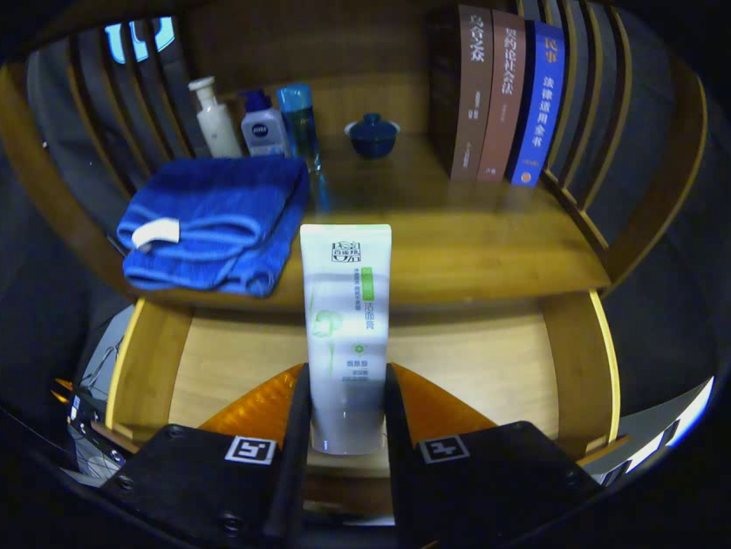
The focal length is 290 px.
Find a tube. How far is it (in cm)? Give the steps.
Location: (346, 322)
Edge pixels: (307, 340), (387, 340)
Size in the image = 387 - 307 = 80 px
Physical size: about 3.7 cm
Distance from the camera = focal length * physical size / size in the image = 290 * 3.7 / 80 = 13.4 cm
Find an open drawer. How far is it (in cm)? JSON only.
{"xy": [482, 367], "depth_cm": 28.8}
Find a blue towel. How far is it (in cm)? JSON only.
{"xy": [212, 223], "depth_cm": 22.8}
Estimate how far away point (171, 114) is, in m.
0.305
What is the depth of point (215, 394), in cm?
28.6
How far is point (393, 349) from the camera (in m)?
0.315
